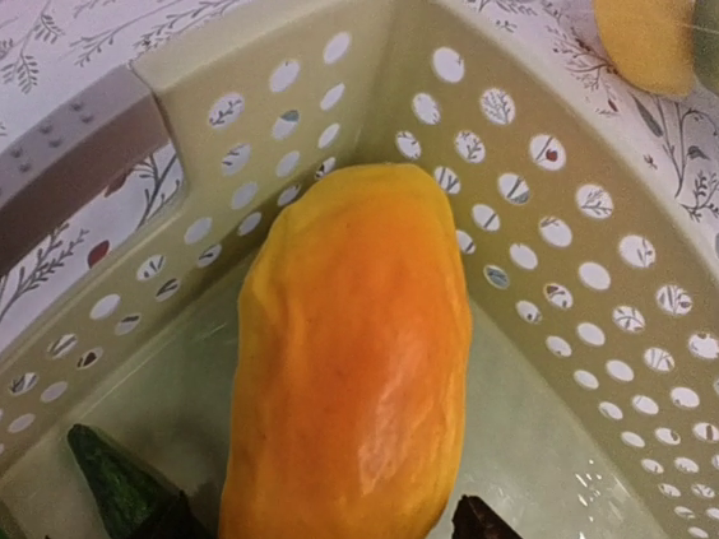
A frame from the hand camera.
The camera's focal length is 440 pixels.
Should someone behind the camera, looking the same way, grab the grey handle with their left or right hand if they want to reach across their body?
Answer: right
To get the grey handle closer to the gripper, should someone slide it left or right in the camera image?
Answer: right
